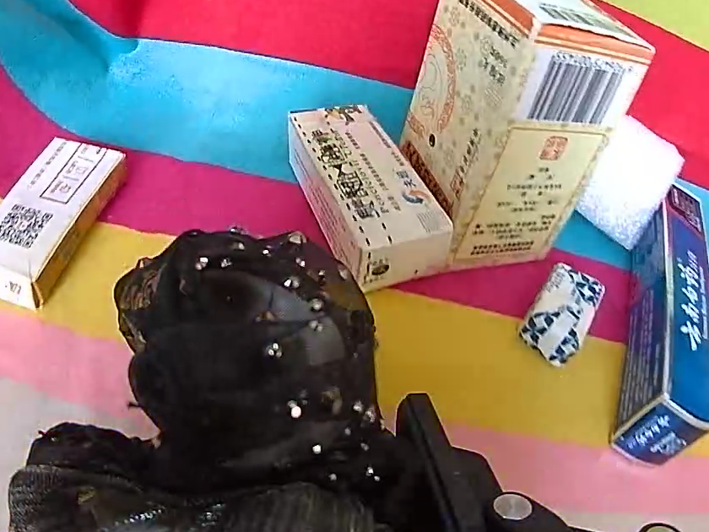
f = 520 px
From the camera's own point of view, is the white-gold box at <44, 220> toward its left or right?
Left.
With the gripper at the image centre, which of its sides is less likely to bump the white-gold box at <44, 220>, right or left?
Right.
